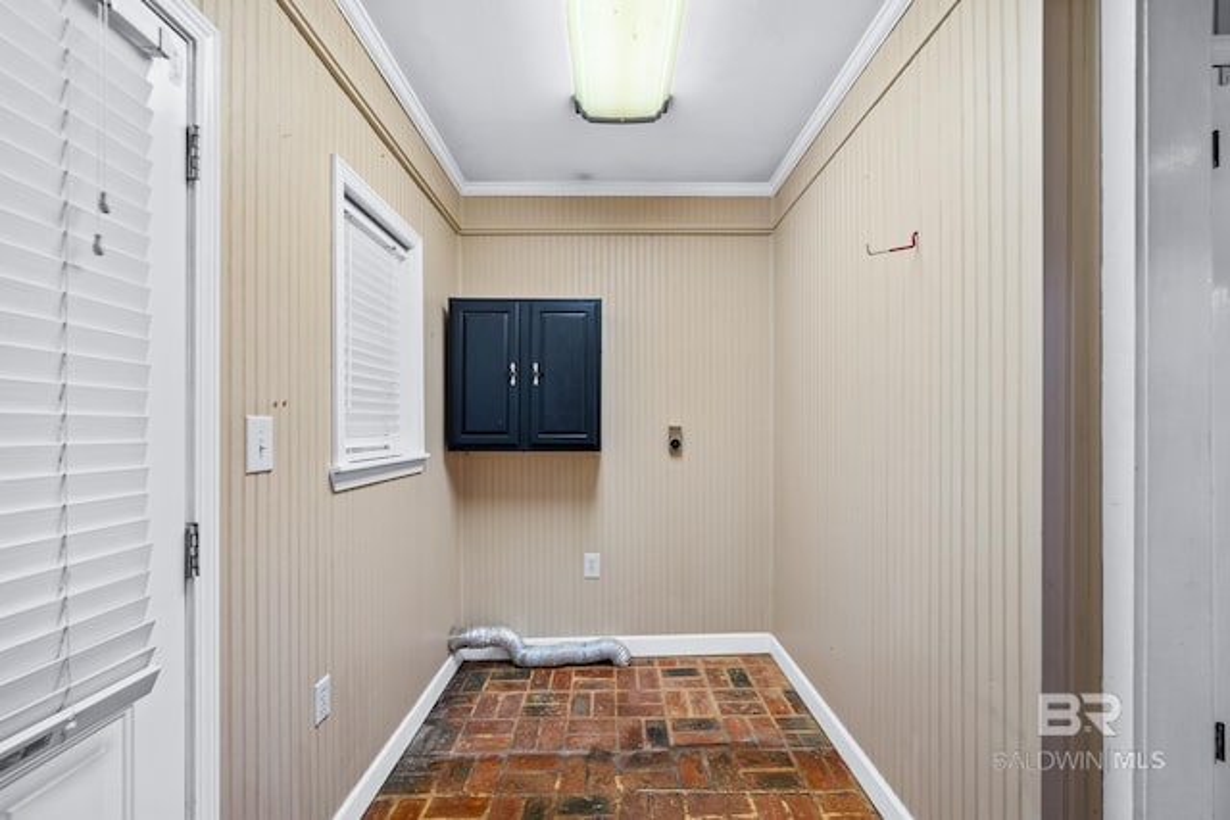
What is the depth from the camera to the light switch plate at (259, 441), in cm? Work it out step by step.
Edge pixels: (259, 415), (258, 474)
Real size across the line of sight ≈ 14.0 cm
Apparent size = √((259 - 258)² + (474 - 415)²) = 59 px
Focal length ≈ 540 px
Depth = focal length · real size / apparent size = 540 · 14.0 / 59 = 128.1 cm
